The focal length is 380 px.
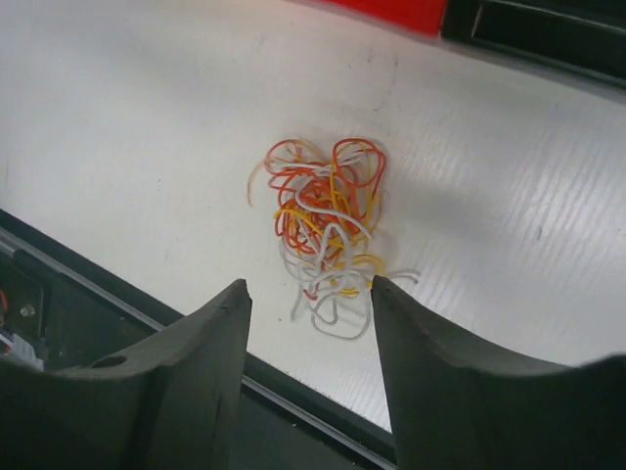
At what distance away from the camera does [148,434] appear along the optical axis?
0.060m

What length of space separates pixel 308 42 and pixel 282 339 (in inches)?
8.30

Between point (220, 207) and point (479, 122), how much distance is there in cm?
18.9

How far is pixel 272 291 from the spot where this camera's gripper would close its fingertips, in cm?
14.5

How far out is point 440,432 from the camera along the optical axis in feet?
0.239

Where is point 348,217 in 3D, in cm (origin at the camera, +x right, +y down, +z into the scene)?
(2.2, -1.4, 24.3)

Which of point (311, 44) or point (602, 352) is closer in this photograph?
point (602, 352)

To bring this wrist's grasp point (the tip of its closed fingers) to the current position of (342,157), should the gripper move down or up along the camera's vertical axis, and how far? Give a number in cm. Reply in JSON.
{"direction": "up", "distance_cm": 7.2}

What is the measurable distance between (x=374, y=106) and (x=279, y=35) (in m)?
0.082

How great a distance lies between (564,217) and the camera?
20.6cm

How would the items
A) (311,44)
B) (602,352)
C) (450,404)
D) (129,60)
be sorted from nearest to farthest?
1. (450,404)
2. (602,352)
3. (311,44)
4. (129,60)

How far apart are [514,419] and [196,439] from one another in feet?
0.208

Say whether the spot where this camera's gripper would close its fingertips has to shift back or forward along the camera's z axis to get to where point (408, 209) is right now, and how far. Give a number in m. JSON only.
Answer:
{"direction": "forward", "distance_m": 0.089}

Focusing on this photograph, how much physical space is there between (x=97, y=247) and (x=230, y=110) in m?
0.196

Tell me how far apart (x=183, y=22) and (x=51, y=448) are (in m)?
0.307

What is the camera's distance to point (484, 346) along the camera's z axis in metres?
0.082

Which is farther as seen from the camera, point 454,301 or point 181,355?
point 454,301

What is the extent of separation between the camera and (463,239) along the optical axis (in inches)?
9.01

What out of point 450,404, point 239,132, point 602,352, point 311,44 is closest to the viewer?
point 450,404

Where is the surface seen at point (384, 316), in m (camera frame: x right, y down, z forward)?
(0.023, 0.025, 0.127)

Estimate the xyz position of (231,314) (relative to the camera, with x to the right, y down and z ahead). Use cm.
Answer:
(-2.5, 2.2, 11.4)

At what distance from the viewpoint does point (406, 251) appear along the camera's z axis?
24.4 cm

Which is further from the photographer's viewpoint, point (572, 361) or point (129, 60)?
point (129, 60)

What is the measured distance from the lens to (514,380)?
0.045 m

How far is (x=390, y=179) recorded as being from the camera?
239 mm

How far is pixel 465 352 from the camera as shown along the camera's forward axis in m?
0.076

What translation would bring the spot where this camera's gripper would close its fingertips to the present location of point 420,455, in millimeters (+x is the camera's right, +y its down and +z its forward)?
(26, 32, -62)
